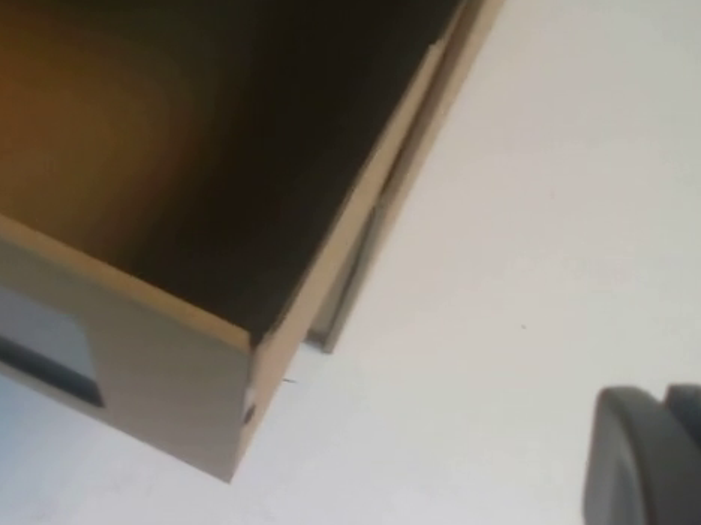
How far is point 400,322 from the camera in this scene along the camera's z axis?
0.525m

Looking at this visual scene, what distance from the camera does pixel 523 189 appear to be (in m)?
0.597

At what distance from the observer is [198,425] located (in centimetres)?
25.9

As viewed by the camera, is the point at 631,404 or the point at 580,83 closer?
the point at 631,404

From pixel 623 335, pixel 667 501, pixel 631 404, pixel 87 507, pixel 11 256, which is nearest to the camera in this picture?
pixel 667 501

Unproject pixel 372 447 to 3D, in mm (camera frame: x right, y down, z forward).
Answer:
(11, 99, 479)

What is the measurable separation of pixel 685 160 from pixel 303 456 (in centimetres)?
34.7

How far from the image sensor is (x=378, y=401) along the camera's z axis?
19.47 inches

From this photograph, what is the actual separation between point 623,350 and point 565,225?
0.299 feet

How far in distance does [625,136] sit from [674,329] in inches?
5.96

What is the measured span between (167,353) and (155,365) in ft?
0.044

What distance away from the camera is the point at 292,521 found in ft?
1.477

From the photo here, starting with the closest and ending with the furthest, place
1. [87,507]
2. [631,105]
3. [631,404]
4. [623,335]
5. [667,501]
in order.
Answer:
[667,501]
[631,404]
[87,507]
[623,335]
[631,105]

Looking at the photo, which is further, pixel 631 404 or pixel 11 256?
pixel 11 256

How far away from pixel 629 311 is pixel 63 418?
334 millimetres

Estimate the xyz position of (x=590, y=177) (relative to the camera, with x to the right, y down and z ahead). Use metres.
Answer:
(0.159, -0.057, 0.612)

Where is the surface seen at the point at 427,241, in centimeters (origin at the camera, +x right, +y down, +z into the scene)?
(4.7, -1.3, 56.0)

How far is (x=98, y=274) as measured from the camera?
201 millimetres

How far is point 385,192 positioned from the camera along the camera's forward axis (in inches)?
14.66

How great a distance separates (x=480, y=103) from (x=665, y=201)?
0.455ft

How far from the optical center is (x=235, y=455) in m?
0.270

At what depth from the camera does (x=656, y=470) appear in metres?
0.092

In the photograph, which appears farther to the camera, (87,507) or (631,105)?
(631,105)
